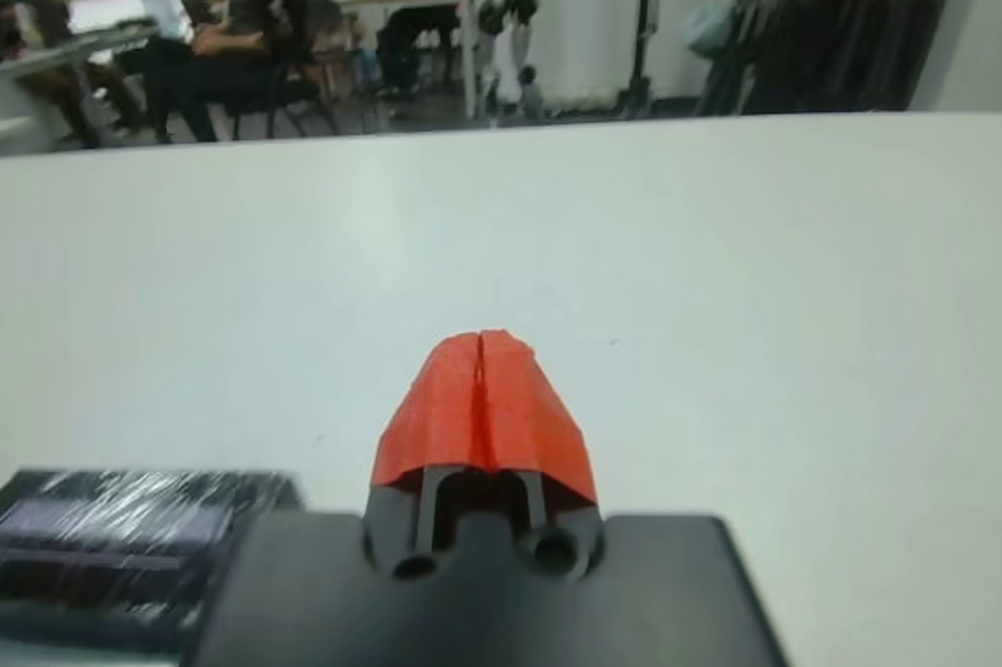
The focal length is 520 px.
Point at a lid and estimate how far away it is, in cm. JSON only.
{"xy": [116, 518], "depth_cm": 17.2}
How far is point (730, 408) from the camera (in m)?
0.220
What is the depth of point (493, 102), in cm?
303.4
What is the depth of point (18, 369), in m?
0.290
